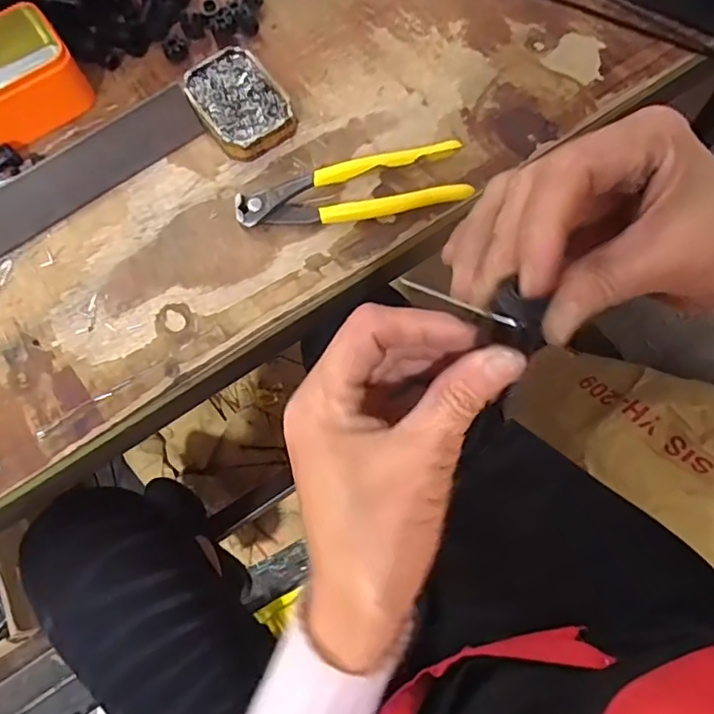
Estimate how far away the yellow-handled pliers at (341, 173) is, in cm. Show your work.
Edge pixels: (237, 194), (457, 150)
Physical size across the line of sight ≈ 16.0 cm
Size in pixels = √((457 - 237)² + (194 - 150)²) = 224 px
Focal length ≈ 570 px
Depth = focal length × physical size / size in pixels = 570 × 16.0 / 224 = 40.7 cm
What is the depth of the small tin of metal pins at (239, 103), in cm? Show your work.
Edge pixels: (209, 56), (269, 149)
Physical size across the line of sight ≈ 8.4 cm
Size in pixels = √((269 - 209)² + (149 - 56)²) = 111 px
Depth = focal length × physical size / size in pixels = 570 × 8.4 / 111 = 43.1 cm
